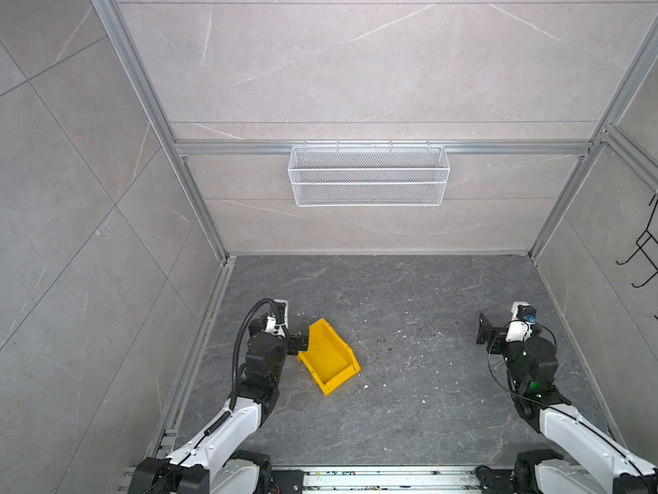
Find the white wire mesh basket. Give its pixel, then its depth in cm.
(315, 180), 90.4 cm
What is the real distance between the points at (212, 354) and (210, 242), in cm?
43.0
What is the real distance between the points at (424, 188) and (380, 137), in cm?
20.1
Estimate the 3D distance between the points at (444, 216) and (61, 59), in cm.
102.2
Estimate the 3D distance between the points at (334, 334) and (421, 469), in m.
0.398
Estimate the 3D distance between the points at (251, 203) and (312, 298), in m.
0.381
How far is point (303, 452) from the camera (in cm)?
80.3
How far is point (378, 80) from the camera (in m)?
0.816
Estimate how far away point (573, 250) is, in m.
1.067
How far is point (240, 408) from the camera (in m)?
0.582
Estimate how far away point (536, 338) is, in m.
0.663
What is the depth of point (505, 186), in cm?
105.5
